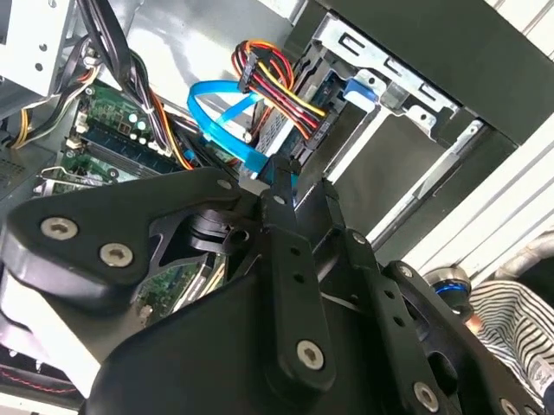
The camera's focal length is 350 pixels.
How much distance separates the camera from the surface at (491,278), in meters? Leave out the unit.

0.750

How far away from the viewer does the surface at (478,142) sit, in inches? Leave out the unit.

7.0

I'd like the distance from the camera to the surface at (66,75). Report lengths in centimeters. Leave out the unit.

23.9

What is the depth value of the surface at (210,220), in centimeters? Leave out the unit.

10.7

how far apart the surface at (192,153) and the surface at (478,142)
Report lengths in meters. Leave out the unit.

0.217

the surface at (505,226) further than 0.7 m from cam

No.

